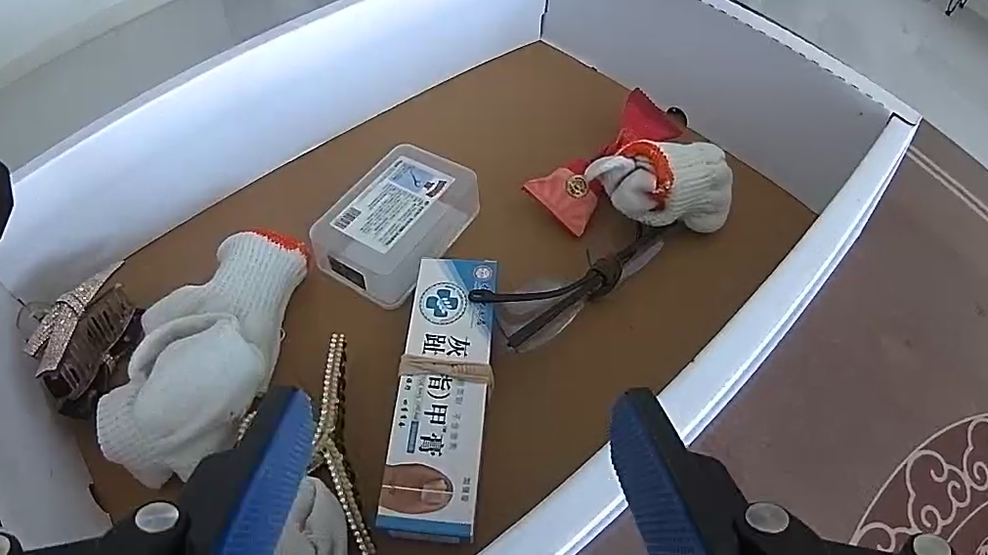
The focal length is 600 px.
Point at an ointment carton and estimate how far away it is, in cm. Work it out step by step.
Location: (442, 414)
Opposite edges: (396, 394), (486, 404)
Span in pixels = sqrt((486 - 396)**2 + (404 - 394)**2) = 91 px
Physical span ~ 4.0 cm
Distance from the camera = focal length * physical span / span in pixels = 600 * 4.0 / 91 = 26.4 cm
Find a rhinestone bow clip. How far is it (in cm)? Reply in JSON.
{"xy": [80, 331], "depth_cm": 26.7}
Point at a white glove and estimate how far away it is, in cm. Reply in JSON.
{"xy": [183, 375], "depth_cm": 23.2}
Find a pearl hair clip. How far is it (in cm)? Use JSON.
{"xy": [339, 405], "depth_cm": 26.7}
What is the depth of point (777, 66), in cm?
31.4
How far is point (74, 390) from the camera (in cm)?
25.5
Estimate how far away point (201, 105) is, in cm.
32.8
